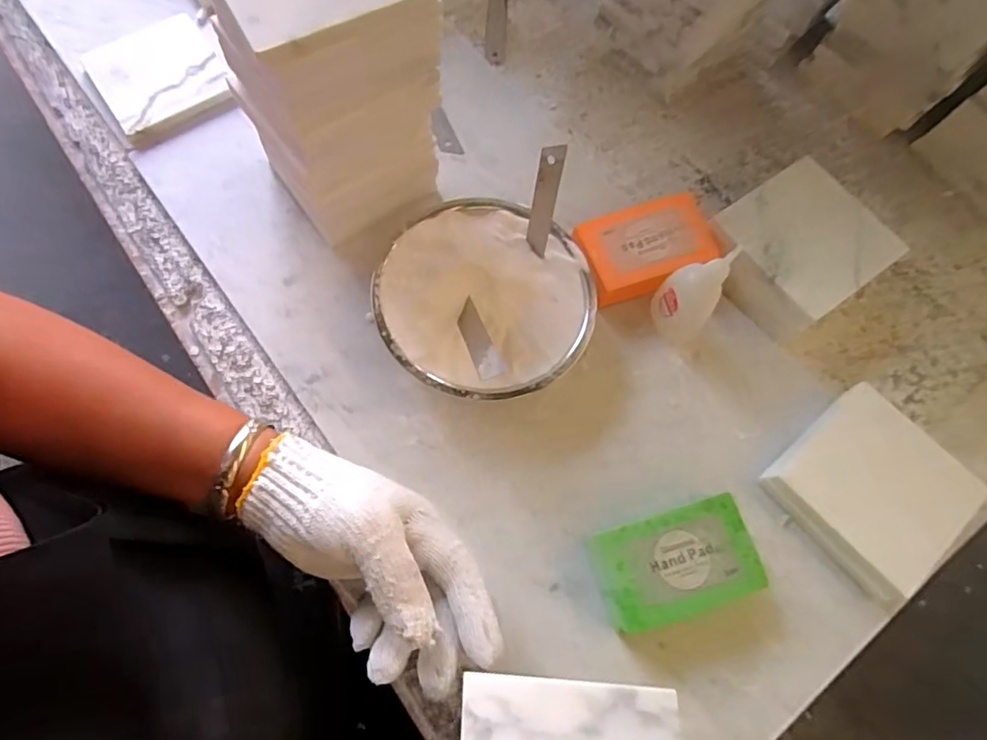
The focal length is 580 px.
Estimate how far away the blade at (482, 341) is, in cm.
39.7
